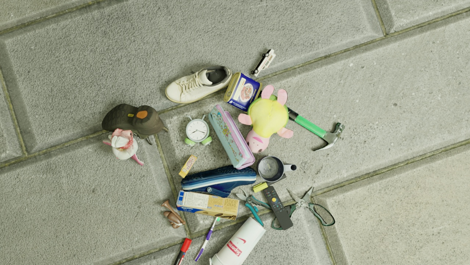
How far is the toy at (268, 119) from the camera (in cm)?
112.4
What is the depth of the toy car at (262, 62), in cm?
117.6
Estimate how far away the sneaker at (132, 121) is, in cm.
113.8
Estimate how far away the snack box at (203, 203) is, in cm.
113.5
